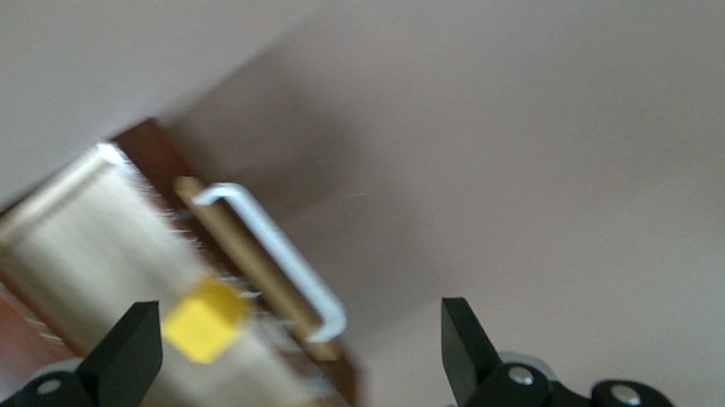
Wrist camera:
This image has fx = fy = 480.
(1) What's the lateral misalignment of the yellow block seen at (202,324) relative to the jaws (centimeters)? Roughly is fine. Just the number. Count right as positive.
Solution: -10
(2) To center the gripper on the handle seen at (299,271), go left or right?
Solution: left
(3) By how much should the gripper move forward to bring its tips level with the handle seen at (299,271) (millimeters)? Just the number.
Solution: 229
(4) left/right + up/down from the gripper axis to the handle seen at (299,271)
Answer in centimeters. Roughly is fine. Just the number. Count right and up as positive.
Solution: [-2, -8]
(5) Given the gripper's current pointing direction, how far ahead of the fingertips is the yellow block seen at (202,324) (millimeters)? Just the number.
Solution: 220
